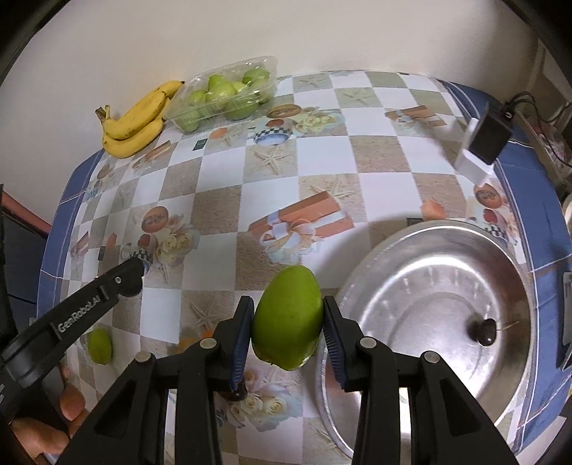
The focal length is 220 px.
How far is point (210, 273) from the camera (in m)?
0.222
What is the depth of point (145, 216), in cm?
27.2
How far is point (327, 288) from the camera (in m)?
0.195
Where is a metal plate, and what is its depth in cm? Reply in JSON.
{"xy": [415, 294], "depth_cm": 17.3}
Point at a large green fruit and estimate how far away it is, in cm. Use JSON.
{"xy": [286, 323], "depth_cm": 10.3}
